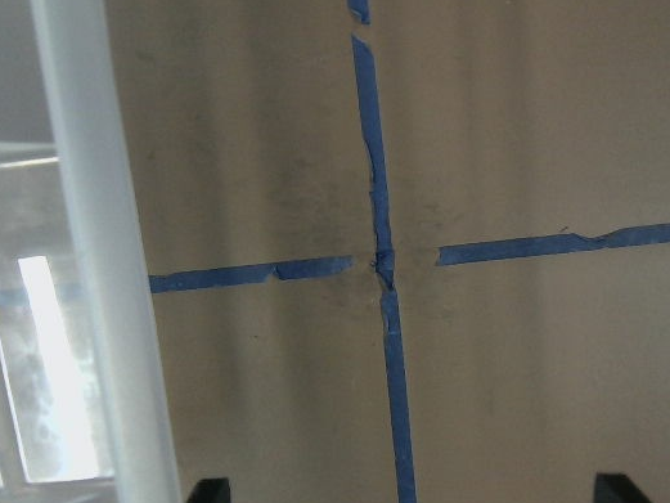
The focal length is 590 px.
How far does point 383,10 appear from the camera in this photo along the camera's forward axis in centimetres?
29.4

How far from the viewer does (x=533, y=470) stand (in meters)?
0.33

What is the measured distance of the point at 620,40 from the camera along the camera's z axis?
0.29 metres

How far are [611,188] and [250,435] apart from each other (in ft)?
0.77

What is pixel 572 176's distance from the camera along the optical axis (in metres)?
0.30

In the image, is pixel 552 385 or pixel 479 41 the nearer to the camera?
pixel 479 41

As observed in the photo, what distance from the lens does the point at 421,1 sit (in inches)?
11.51

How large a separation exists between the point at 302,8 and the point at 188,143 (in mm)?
88

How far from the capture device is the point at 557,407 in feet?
1.04

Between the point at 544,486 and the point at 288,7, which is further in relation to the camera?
the point at 544,486

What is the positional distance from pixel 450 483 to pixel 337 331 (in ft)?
0.36

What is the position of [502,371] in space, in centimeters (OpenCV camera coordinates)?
(9.1, 6.5, 31.7)

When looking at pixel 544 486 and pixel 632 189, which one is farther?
pixel 544 486

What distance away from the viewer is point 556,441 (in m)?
0.32

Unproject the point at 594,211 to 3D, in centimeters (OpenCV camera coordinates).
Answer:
(13.5, -2.1, 30.2)

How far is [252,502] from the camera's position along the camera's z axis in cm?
33.6

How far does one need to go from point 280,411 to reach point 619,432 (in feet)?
0.62

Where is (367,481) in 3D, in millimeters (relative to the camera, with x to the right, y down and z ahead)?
(18, 130, 330)

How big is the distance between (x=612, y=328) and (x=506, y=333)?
5.7cm

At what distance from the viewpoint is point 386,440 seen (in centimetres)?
32.6

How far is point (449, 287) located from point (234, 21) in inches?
6.78
